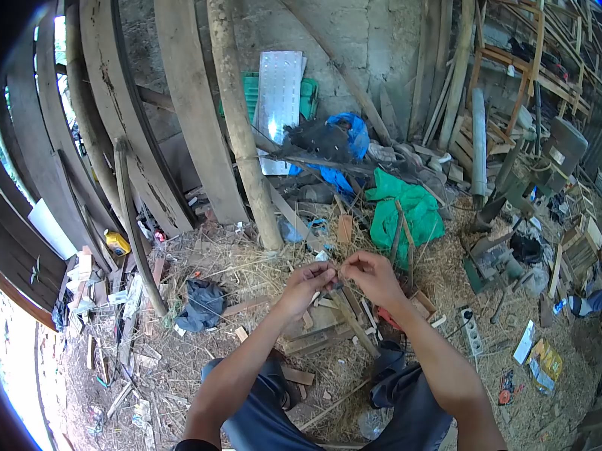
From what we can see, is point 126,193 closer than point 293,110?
Yes

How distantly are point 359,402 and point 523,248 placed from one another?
39.36 inches

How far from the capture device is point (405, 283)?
80.2cm

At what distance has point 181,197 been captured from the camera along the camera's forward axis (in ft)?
3.66

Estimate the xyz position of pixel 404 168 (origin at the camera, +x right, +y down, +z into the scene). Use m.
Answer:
(0.573, -0.323, 1.183)

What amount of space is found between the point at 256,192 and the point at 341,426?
911 millimetres

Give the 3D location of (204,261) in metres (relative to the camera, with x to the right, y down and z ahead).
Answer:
(-0.464, 0.169, 1.040)

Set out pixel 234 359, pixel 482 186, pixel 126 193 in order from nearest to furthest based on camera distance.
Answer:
pixel 234 359, pixel 126 193, pixel 482 186

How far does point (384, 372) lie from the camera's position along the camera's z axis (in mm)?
595

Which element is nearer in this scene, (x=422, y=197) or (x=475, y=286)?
(x=475, y=286)

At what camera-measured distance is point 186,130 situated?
2.740 feet

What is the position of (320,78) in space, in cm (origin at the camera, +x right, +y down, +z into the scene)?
(9.0, -85.3, 114.3)

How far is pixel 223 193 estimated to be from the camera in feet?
3.50

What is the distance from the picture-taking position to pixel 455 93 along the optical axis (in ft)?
3.29

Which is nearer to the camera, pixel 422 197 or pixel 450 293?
pixel 450 293

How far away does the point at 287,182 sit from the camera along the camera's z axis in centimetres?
118.7

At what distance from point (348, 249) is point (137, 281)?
105.5cm

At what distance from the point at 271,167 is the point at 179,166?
527mm

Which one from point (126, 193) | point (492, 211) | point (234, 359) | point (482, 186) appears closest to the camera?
point (234, 359)

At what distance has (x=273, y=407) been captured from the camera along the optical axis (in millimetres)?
357

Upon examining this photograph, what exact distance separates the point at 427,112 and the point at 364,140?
1.933 ft

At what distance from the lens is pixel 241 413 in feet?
0.98

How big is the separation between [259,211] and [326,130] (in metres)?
0.48
